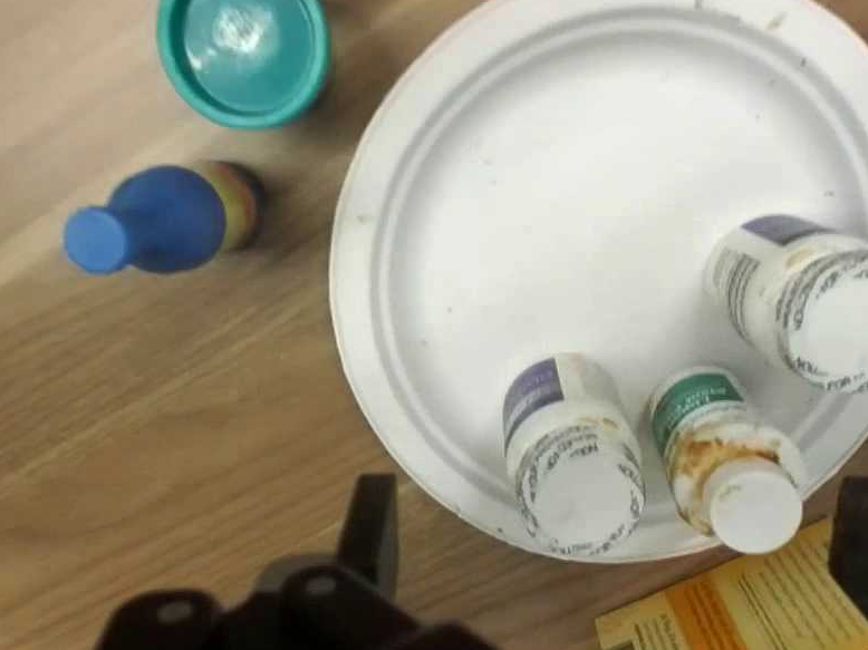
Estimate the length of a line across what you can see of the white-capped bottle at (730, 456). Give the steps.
Actual size ≈ 4.0 cm
Edge pixels: (676, 506), (767, 423)
Size in the image = sqrt((767 - 676)^2 + (506 - 423)^2) = 123 px
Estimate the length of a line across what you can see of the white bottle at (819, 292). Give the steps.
Actual size ≈ 4.3 cm
Edge pixels: (782, 366), (848, 237)
Size in the image = sqrt((848 - 782)^2 + (366 - 237)^2) = 145 px
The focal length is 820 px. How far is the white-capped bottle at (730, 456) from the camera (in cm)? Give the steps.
Depth = focal length * actual size / size in the image = 820 * 4.0 / 123 = 26.7 cm
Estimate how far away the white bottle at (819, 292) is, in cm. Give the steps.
Depth = focal length * actual size / size in the image = 820 * 4.3 / 145 = 24.3 cm
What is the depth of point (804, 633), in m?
0.295
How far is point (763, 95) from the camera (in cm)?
28.8
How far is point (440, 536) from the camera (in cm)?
35.3
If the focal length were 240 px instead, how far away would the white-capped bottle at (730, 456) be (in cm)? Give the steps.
Depth = focal length * actual size / size in the image = 240 * 4.0 / 123 = 7.8 cm
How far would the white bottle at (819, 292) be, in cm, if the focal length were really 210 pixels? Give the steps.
Depth = focal length * actual size / size in the image = 210 * 4.3 / 145 = 6.2 cm
